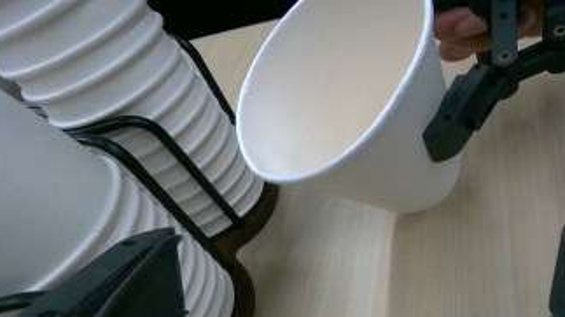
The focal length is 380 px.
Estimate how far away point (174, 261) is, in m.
0.084
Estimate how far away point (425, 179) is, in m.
0.180
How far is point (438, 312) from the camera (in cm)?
22.2
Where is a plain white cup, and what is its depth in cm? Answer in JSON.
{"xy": [345, 86], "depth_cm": 18.8}
